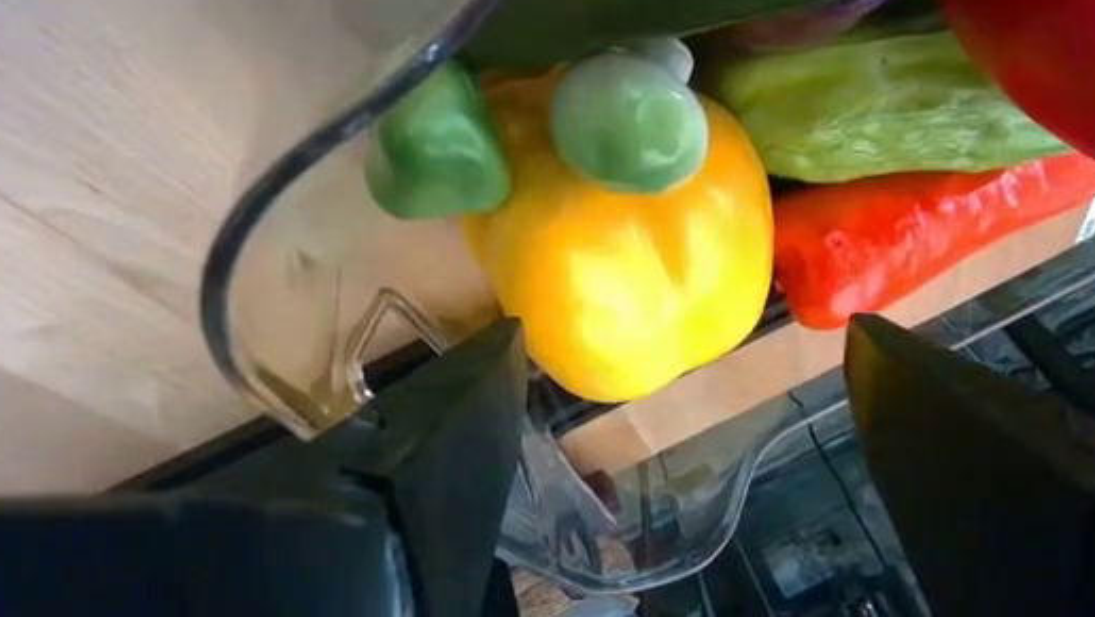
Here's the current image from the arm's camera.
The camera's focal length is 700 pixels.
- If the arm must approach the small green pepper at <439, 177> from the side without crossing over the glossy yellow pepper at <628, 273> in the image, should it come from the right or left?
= left
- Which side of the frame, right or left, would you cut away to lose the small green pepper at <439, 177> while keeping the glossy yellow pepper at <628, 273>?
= left
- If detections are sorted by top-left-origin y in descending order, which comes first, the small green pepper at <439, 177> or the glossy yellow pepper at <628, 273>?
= the glossy yellow pepper
